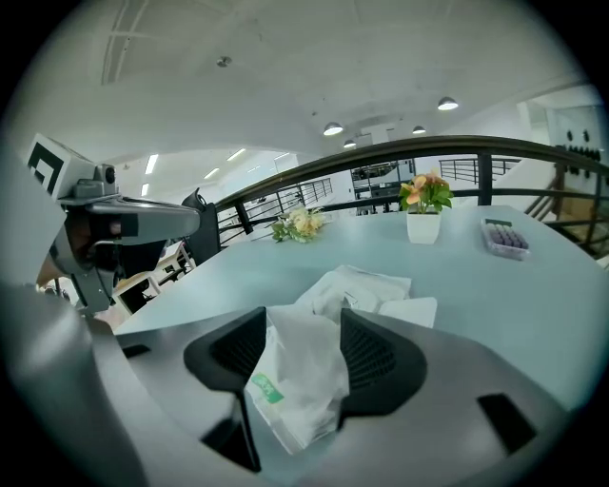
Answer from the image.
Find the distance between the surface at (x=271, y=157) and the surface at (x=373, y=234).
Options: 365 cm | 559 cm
559 cm
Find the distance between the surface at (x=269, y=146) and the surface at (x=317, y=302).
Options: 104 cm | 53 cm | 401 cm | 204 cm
401 cm
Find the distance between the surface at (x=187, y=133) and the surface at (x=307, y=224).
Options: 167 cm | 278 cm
278 cm
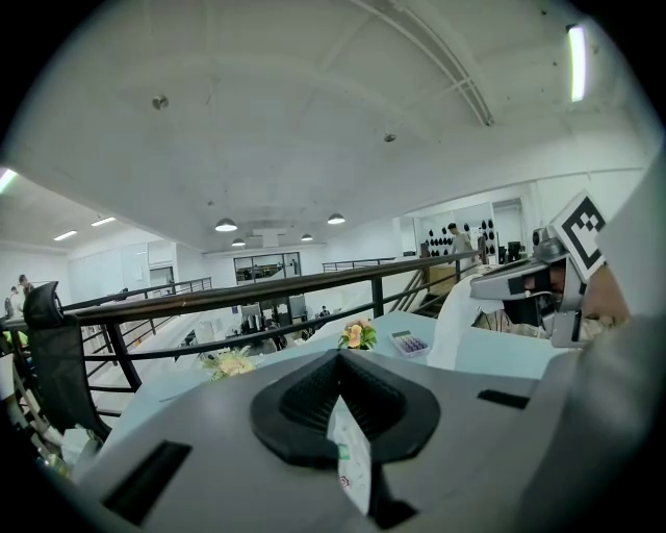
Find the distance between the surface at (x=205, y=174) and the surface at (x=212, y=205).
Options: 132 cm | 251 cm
132 cm
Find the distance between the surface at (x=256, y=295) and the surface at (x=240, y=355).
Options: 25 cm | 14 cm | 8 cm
25 cm
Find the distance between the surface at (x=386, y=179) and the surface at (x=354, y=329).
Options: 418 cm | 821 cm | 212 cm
418 cm
